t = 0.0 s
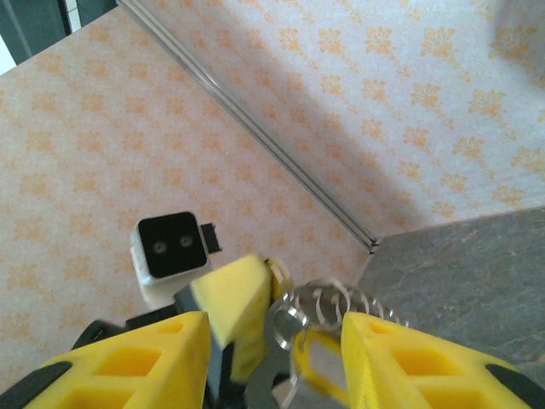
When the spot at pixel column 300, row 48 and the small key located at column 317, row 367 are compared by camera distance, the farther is the spot at pixel column 300, row 48.
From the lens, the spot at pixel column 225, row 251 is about 33 in away.
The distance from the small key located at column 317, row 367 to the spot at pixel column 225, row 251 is 28 in.
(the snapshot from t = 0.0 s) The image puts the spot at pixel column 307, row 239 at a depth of 37 in.
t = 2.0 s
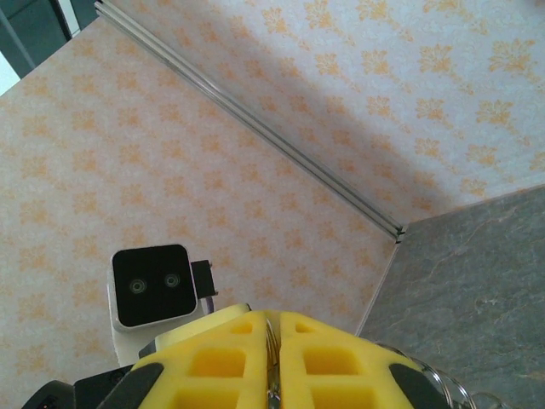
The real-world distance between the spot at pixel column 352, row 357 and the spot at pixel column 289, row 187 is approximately 31 in.
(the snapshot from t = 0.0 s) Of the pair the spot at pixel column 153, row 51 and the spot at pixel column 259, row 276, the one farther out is the spot at pixel column 153, row 51.
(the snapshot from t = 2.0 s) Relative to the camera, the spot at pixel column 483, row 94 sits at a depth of 19 in.
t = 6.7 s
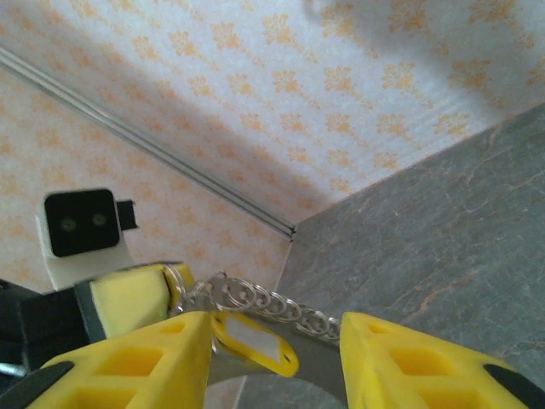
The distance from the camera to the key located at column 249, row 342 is 6 in.
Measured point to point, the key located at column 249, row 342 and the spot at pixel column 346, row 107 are 20 in apart.
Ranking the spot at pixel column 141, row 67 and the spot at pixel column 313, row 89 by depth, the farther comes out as the spot at pixel column 141, row 67.
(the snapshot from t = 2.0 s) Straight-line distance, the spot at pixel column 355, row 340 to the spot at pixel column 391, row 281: 29 in.
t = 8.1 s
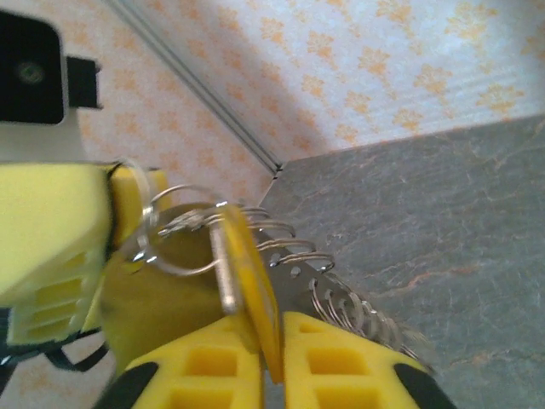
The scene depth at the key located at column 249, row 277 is 3 in.
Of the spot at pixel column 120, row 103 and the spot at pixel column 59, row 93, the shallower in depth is the spot at pixel column 59, row 93.
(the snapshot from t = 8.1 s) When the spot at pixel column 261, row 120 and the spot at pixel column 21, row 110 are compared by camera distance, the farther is the spot at pixel column 261, row 120.
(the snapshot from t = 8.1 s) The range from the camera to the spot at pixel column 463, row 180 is 18 in.
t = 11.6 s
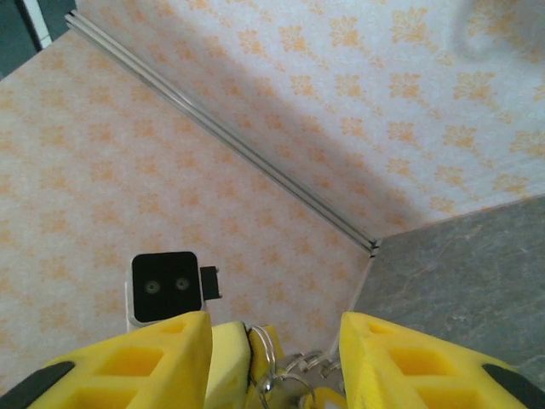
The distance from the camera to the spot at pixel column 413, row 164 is 25 in.
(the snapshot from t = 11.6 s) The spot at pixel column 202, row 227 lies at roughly 31 in from the camera.
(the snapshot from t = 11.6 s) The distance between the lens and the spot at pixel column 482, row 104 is 19 in.
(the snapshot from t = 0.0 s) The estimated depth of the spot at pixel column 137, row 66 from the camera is 33 in.
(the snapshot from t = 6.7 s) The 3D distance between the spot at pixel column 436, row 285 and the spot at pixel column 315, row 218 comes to 18 in.
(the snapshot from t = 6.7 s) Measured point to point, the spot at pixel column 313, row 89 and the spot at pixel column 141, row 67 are 14 in apart.
